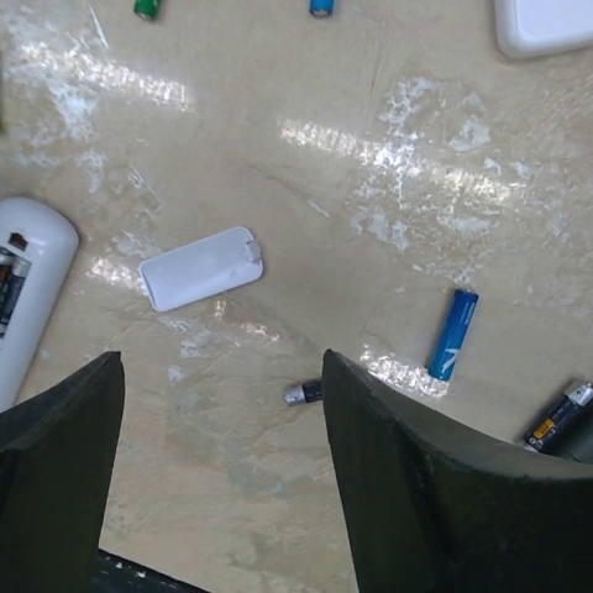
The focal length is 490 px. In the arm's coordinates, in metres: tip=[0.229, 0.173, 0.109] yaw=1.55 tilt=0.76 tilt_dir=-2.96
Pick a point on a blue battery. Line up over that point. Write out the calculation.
Blue battery: at (462, 308)
Where the gripper would land: (261, 314)
Offset right in the image: about 0.092 m
Offset up in the image: about 0.007 m
Image right, in the arm's axes = (cos(yaw), sin(yaw)) = (cos(1.55), sin(1.55)) = (0.021, 1.000)
Image up, in the arm's axes = (-sin(yaw), cos(yaw)) = (-1.000, 0.021)
Move = offset right * image right + offset up * image up = 0.092 * (0.021, 1.000) + 0.007 * (-1.000, 0.021) = (-0.005, 0.092) m
Target = tip + move = (0.229, 0.173) + (-0.005, 0.092) = (0.224, 0.265) m
Length of the move = sqrt((-0.005)^2 + 0.092^2) = 0.092 m
Already lined up (within 0.02 m)? 0.092 >= 0.02, so no
